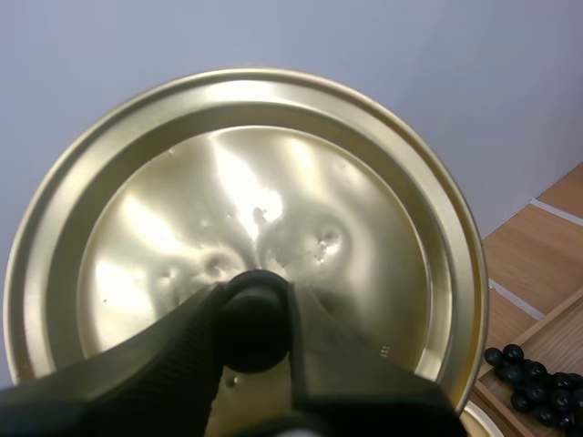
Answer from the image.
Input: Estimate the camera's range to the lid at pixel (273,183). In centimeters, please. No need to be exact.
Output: 15 centimeters
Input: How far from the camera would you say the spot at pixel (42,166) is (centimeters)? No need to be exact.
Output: 26 centimeters
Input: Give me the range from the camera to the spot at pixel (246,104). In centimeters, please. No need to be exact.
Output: 15 centimeters
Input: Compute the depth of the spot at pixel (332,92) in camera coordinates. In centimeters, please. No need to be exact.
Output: 15 centimeters
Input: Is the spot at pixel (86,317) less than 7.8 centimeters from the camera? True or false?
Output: False
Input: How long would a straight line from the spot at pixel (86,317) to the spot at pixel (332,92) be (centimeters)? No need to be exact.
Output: 14 centimeters
